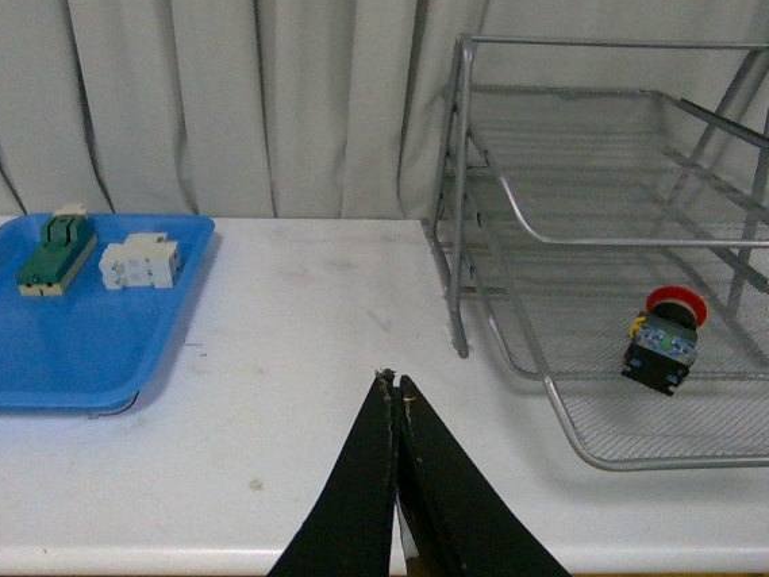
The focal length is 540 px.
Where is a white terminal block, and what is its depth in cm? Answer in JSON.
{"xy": [145, 260], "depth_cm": 59.2}
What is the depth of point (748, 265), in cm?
51.0
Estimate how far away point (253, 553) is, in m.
0.343
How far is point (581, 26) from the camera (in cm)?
59.7
